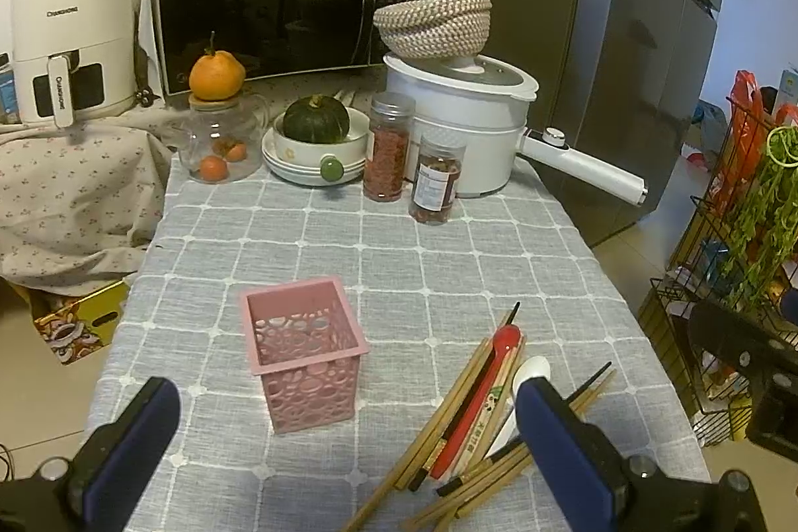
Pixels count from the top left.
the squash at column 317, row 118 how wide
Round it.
4 in

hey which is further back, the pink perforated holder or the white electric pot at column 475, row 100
the white electric pot

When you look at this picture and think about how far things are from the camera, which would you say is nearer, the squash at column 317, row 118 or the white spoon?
the white spoon

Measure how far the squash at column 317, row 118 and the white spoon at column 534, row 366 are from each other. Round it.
17 in

